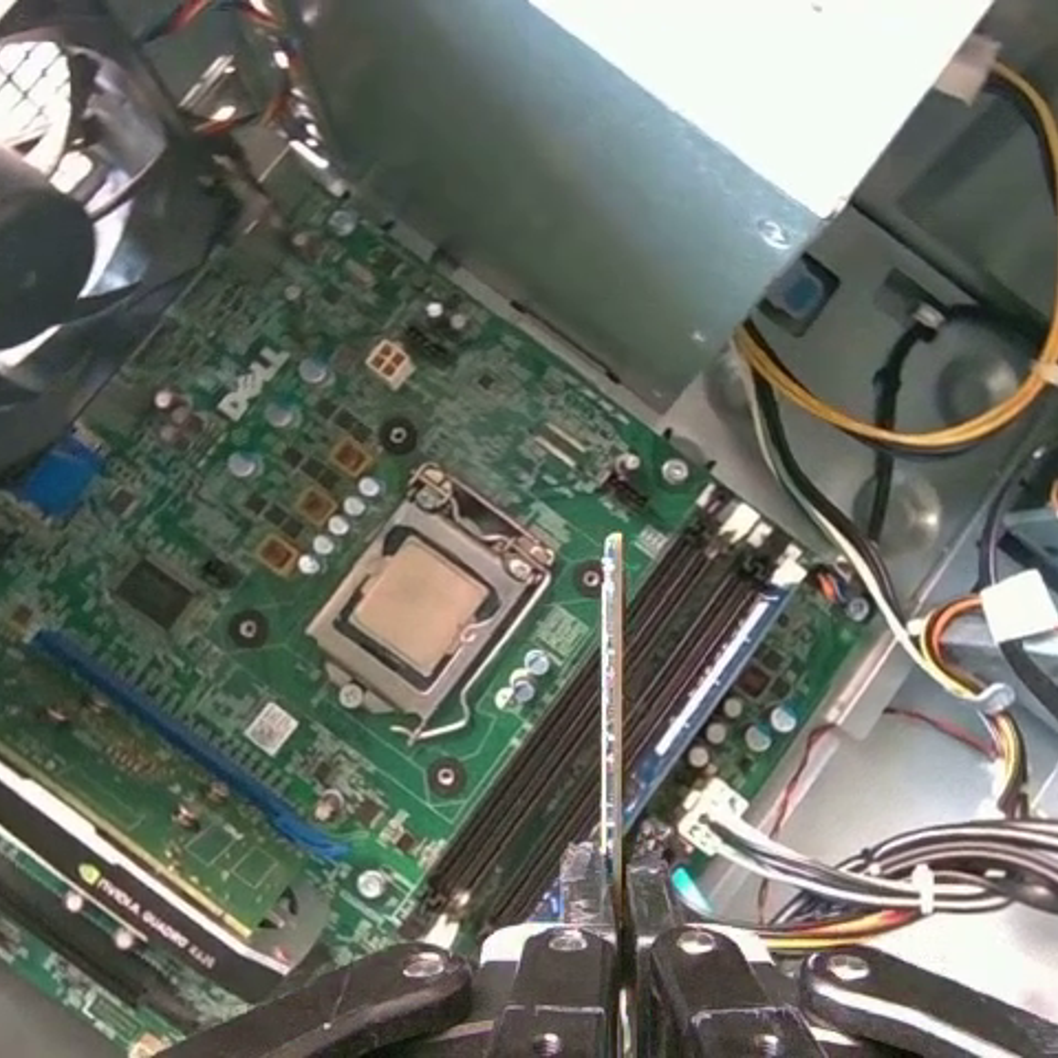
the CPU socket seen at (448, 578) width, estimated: 5 cm
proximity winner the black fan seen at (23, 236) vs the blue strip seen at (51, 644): the black fan
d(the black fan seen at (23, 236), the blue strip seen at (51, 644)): 13 cm
